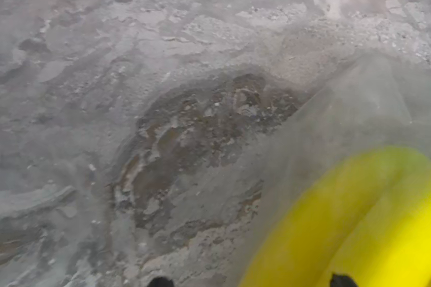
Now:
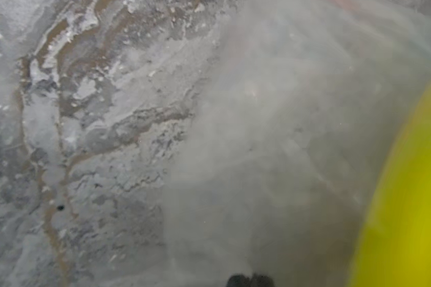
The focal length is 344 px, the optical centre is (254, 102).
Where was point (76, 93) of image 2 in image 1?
[145, 210]
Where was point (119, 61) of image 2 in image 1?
[174, 185]
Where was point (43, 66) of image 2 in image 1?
[123, 190]
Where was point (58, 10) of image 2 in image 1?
[133, 147]
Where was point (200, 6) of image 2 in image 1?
[231, 140]
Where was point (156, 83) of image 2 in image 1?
[201, 200]
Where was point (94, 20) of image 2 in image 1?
[157, 154]
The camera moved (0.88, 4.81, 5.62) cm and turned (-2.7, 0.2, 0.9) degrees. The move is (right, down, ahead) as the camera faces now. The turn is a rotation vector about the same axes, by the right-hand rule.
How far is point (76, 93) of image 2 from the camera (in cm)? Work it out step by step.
Match in image 1: (145, 210)
Lens distortion: small, but non-square pixels can throw off triangulation
Depth ≈ 12.6 cm
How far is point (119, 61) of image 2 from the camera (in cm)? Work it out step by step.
Match in image 1: (174, 185)
Lens distortion: small, but non-square pixels can throw off triangulation
Depth ≈ 13.1 cm
